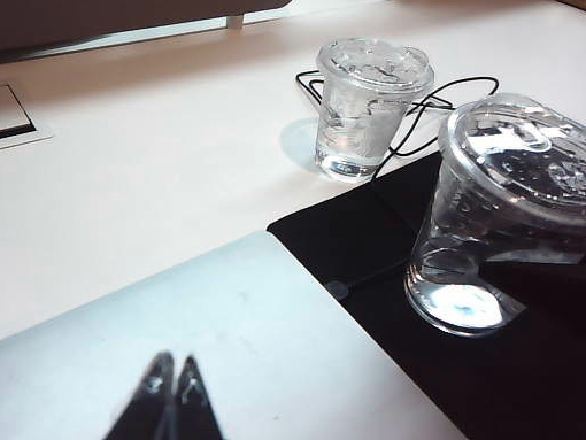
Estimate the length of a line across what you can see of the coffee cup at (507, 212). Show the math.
True span ≈ 14.7 cm
Opposite edges: (478, 337), (534, 100)
Apparent span = sqrt((534 - 478)^2 + (337 - 100)^2) = 244 px
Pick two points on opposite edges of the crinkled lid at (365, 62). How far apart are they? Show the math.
True span ≈ 9.4 cm
Opposite edges: (319, 52), (432, 78)
Apparent span = sqrt((432 - 319)^2 + (78 - 52)^2) = 116 px
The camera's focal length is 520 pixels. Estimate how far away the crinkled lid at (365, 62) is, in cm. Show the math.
Depth = focal length * true span / apparent span = 520 * 9.4 / 116 = 42.1 cm
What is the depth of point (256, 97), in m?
0.58
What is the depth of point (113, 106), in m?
0.54
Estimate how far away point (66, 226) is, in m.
0.40
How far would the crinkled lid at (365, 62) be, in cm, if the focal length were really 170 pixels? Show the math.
Depth = focal length * true span / apparent span = 170 * 9.4 / 116 = 13.8 cm
